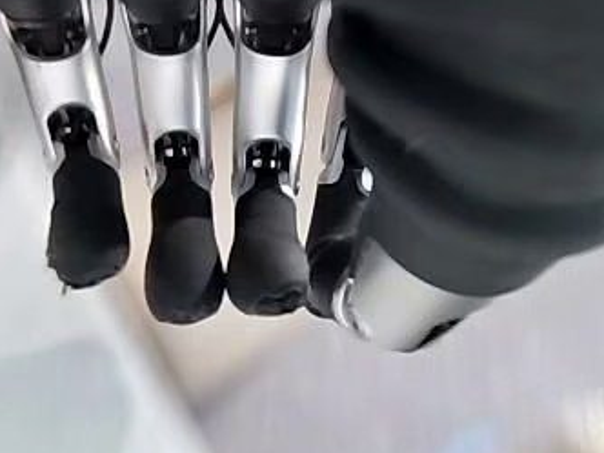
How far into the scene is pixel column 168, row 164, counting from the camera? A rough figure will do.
14 cm
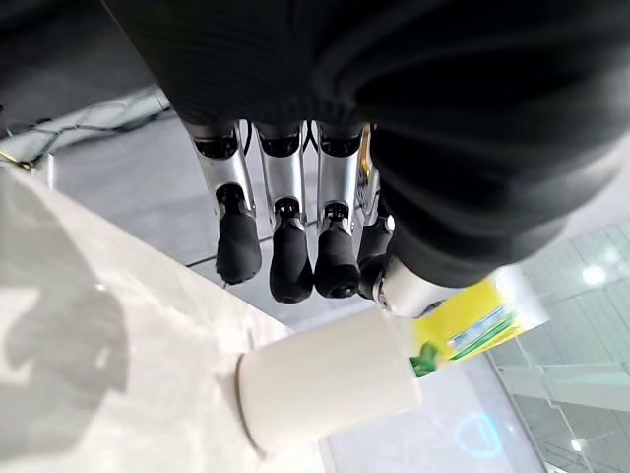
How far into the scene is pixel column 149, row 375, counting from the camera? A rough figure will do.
16 cm
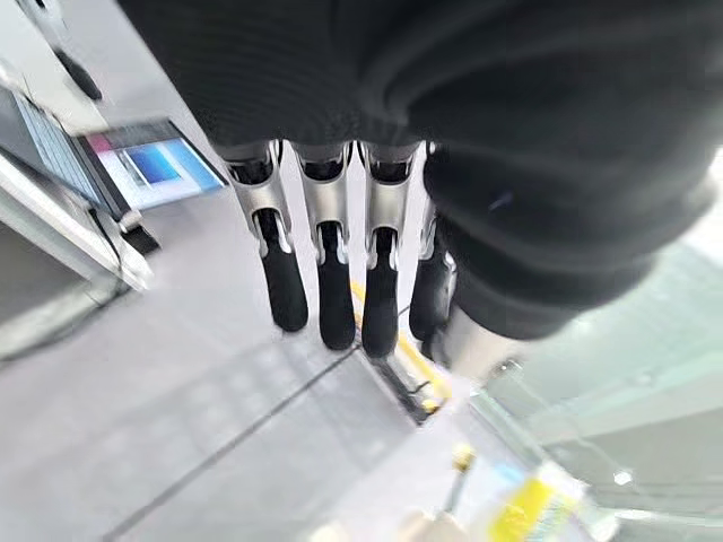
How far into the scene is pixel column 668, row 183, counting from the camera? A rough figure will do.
5 cm
